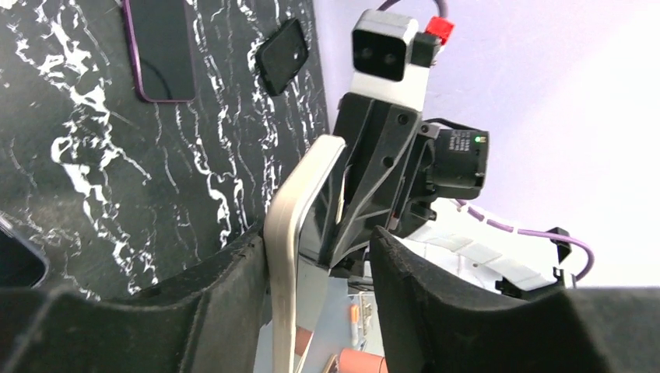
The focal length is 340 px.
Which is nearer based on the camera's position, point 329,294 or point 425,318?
point 425,318

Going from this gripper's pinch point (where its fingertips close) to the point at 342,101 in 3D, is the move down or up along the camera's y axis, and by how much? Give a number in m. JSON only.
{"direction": "up", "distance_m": 0.083}

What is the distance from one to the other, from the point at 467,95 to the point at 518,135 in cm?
12.4

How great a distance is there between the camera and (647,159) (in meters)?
0.578

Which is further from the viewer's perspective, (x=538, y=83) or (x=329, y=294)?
(x=329, y=294)

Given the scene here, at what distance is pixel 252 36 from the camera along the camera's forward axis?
19.11 inches

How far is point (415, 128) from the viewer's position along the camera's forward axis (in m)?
0.233

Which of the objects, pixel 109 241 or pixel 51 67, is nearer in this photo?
pixel 51 67

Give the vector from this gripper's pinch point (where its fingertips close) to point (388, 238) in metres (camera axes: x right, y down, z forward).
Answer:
(0.025, 0.000, -0.029)

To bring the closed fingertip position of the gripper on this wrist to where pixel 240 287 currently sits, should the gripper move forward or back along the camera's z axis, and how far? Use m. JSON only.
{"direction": "back", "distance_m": 0.055}

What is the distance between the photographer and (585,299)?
3.3 centimetres

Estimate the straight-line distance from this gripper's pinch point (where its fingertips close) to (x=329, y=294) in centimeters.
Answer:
65.9

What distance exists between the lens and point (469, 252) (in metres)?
0.415

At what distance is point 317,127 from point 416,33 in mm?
466

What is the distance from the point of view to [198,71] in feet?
1.295

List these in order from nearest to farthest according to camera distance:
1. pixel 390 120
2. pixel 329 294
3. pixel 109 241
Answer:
pixel 390 120
pixel 109 241
pixel 329 294

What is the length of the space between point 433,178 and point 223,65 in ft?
0.981

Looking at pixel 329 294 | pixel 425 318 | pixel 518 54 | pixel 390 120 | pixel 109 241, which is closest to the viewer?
pixel 425 318

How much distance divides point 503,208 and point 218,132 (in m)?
0.598

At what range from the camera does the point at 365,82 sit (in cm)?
25.7

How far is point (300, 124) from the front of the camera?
62.5 centimetres

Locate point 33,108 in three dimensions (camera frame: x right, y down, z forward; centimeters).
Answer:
(-21.6, -6.1, 24.7)

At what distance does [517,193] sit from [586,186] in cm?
11.7

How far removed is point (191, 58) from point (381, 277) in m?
0.360

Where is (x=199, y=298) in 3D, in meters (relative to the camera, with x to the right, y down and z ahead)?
(-0.025, 0.022, 0.067)

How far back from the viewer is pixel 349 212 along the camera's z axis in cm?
21.4

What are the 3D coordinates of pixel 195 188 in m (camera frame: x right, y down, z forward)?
(-0.151, -0.002, 0.396)
